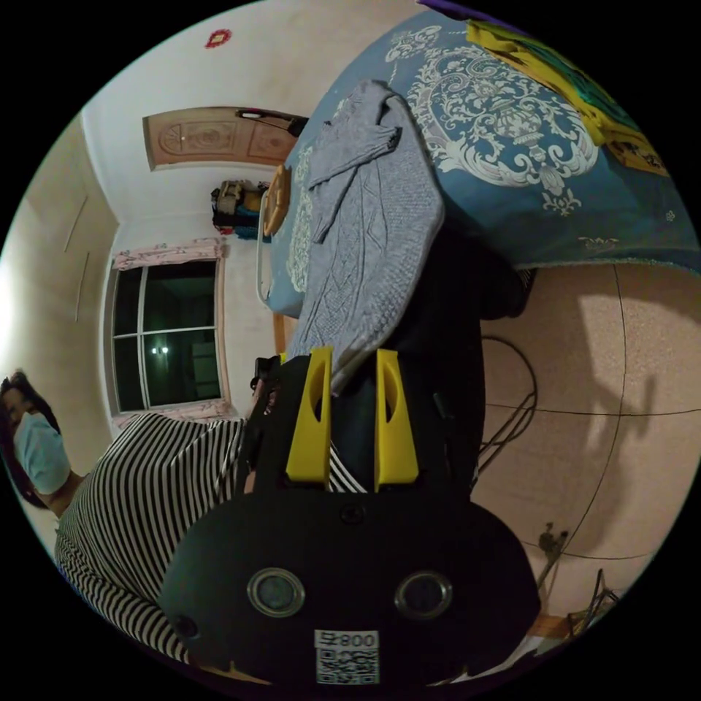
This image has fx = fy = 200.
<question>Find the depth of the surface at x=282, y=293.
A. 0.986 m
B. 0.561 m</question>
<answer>A</answer>
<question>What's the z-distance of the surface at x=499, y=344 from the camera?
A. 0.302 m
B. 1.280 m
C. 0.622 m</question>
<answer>C</answer>
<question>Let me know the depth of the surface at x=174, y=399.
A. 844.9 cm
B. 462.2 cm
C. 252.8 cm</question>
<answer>C</answer>
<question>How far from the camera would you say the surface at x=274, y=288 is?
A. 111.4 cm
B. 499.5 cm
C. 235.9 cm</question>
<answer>A</answer>
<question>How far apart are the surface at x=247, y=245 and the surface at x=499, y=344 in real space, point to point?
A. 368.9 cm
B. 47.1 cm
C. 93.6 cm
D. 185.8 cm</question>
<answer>A</answer>
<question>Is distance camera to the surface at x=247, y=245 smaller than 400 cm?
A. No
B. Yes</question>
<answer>B</answer>
